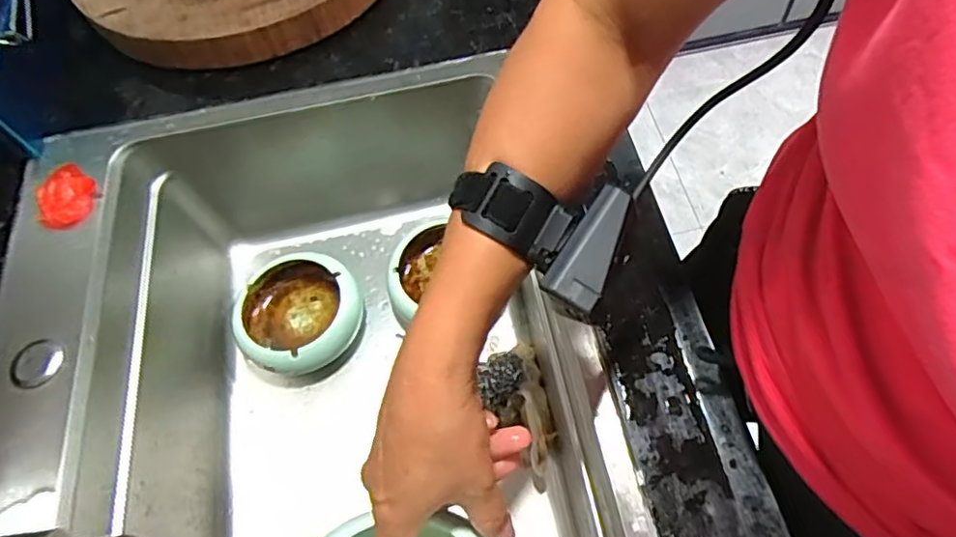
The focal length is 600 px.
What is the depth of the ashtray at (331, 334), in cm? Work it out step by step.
Endpoints: (231, 315), (364, 315)
Physical span ~ 14.3 cm
Span in pixels = 364 - 231 = 133 px
Distance from the camera = focal length * physical span / span in pixels = 600 * 14.3 / 133 = 64.5 cm
